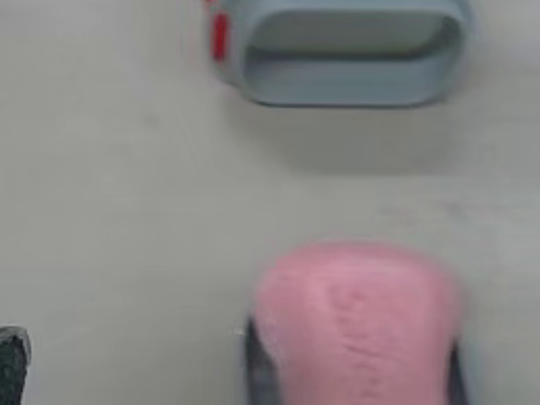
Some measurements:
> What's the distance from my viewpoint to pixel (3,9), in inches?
10 inches
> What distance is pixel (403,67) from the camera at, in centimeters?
24 centimeters
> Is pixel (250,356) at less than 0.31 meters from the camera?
Yes
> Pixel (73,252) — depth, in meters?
0.21 meters
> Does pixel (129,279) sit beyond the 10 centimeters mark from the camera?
Yes
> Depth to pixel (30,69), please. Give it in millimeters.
246 millimeters
